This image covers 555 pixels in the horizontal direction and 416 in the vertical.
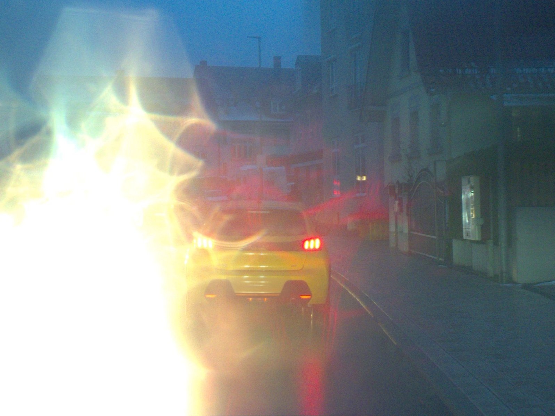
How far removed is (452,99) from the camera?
3033 cm

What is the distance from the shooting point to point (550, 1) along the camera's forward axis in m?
31.8

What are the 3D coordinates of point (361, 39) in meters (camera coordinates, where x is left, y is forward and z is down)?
(-3.31, 46.88, -6.63)

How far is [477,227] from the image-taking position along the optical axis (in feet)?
62.5

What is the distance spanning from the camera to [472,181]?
21839mm

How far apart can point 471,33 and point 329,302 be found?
18915 millimetres

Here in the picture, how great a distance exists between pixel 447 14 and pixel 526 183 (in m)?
13.8

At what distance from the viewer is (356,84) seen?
47663 mm

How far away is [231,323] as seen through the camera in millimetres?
13022

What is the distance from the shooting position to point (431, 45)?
99.6 ft

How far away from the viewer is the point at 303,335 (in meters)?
13.0

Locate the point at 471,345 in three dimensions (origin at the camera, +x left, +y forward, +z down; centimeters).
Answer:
(-188, 1149, 132)

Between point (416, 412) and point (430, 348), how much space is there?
3.07m

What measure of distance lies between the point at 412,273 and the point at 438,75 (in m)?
9.99

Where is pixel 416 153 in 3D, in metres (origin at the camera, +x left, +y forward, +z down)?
(-4.01, 34.20, -1.55)

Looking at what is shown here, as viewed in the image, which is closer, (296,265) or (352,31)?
(296,265)

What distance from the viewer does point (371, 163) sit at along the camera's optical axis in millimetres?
45992

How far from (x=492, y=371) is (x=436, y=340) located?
2.24 m

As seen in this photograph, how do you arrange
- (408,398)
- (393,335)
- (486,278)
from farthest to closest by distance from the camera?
(486,278), (393,335), (408,398)

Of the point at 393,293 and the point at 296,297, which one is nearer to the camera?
the point at 296,297

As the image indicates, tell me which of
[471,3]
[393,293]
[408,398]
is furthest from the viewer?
[471,3]

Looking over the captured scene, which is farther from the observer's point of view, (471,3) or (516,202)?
(471,3)

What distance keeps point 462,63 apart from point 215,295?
1834cm
